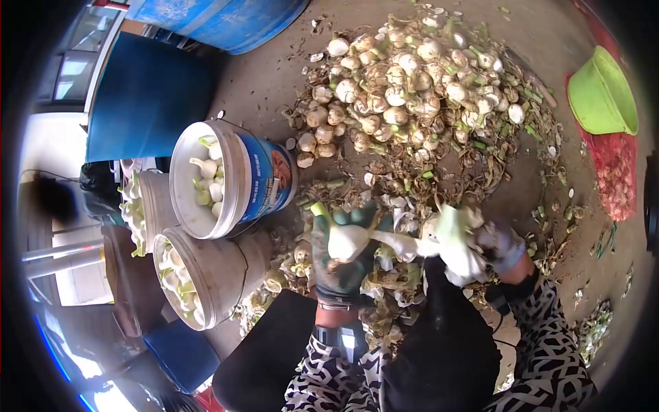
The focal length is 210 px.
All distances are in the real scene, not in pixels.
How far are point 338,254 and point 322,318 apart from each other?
12.7cm

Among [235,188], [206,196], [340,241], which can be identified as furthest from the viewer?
[206,196]

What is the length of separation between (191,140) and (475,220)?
63.7 cm

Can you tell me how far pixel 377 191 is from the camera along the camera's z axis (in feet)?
1.884

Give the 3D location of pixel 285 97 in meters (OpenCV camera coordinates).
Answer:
(-0.185, -0.357, 0.640)

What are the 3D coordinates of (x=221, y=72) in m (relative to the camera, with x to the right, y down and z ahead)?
(-0.554, -0.614, 0.743)

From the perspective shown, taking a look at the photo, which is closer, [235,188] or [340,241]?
[340,241]

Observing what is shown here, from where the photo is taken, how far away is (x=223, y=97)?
2.450 ft

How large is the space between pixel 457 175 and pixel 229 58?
105.5 cm

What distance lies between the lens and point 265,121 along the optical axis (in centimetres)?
67.8

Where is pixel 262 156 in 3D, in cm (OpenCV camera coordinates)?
(-18.6, -11.1, 48.3)

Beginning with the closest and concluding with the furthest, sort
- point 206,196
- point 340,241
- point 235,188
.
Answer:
point 340,241
point 235,188
point 206,196

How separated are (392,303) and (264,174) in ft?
1.640

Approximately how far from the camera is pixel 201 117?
0.811 metres

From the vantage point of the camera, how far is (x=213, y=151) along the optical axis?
51.2cm

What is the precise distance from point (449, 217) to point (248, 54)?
96.0 centimetres

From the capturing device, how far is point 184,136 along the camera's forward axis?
42.3 centimetres

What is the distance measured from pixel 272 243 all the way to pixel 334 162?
346mm

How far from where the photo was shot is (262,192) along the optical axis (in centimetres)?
49.4

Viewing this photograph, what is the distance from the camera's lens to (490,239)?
0.209 meters

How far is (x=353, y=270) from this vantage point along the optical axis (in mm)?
302

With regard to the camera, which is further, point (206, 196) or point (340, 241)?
point (206, 196)
